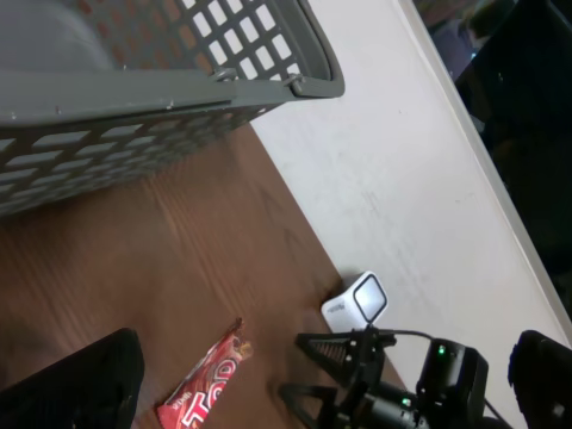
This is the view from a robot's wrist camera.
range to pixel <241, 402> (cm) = 47.6
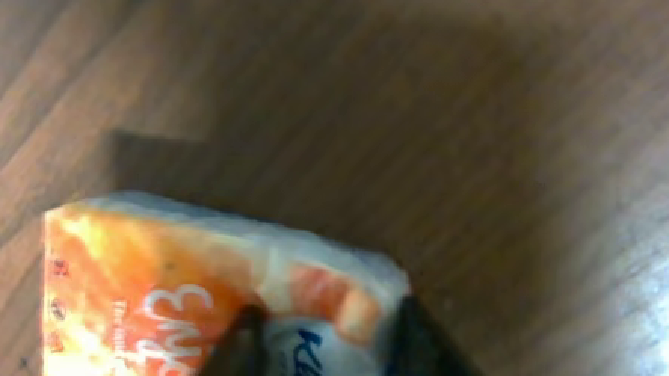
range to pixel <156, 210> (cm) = 9.9
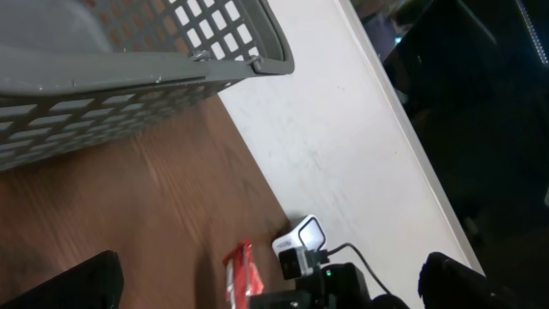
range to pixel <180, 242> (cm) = 48.2
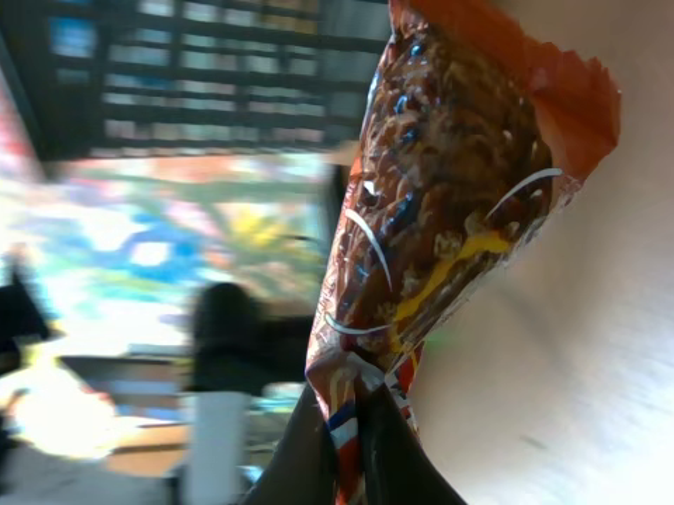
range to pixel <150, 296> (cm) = 153.2
